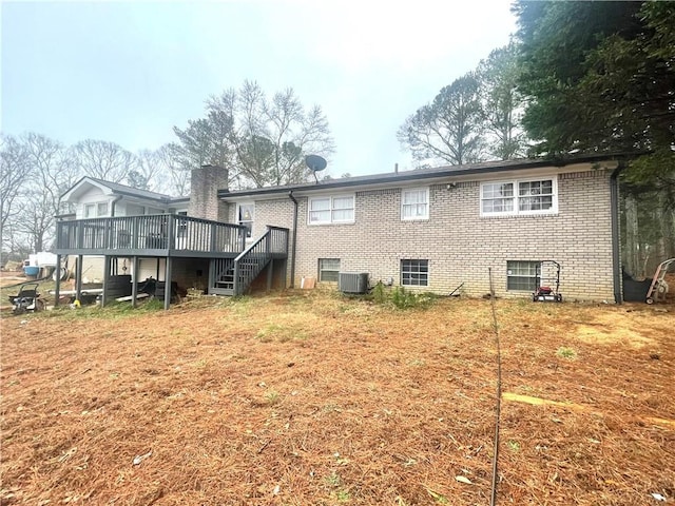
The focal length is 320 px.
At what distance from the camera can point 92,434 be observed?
255 centimetres

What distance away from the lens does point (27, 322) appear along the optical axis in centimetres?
770

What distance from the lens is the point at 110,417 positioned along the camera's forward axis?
2807 millimetres

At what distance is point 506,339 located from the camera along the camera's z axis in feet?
15.7

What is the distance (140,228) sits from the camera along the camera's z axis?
9.67m

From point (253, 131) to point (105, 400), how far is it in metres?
22.4

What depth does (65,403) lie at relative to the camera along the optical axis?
315 cm

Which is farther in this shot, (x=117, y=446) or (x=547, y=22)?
(x=547, y=22)

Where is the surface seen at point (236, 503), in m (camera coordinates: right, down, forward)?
(-0.57, 1.42, 1.79)

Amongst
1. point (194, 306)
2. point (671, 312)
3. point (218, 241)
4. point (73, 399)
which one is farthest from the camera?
point (218, 241)

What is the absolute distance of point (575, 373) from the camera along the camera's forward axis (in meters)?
3.46

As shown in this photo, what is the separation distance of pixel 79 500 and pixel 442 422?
96.5 inches

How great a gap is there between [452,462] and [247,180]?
75.6ft

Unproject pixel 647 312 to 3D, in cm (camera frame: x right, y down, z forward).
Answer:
(627, 121, 640)

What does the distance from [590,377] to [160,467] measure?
403cm

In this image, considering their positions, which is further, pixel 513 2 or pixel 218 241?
pixel 218 241

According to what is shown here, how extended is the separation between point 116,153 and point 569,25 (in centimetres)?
3306

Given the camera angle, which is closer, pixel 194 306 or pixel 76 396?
pixel 76 396

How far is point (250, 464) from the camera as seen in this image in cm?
210

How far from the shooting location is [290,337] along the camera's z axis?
5.20m

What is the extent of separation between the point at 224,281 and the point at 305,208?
4257 mm

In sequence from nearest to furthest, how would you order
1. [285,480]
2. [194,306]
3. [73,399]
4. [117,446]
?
[285,480] → [117,446] → [73,399] → [194,306]

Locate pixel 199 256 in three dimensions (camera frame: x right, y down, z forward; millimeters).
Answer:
(-4184, 112, 9602)
